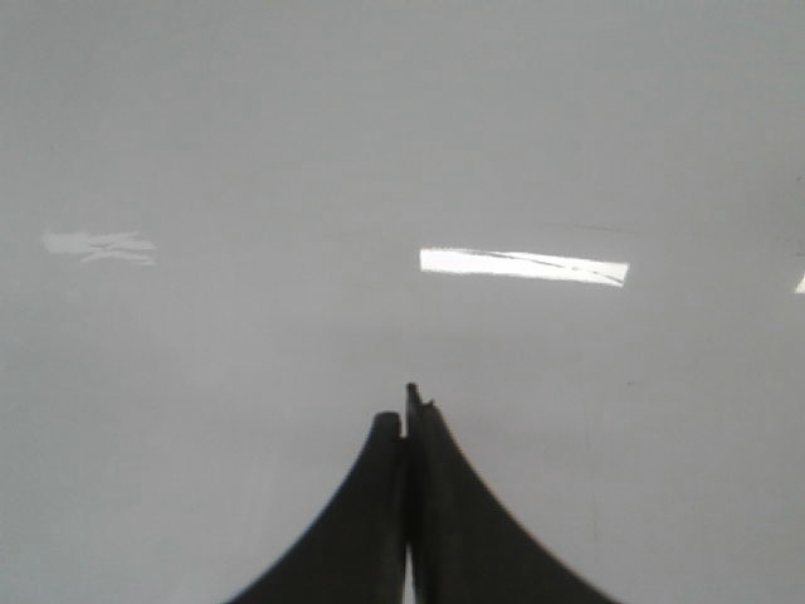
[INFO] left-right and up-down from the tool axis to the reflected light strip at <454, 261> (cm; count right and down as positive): 3.2, 5.6
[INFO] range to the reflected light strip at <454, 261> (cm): 40.8
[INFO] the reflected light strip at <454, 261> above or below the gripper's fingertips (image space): above
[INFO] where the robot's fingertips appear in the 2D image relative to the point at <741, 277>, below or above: below
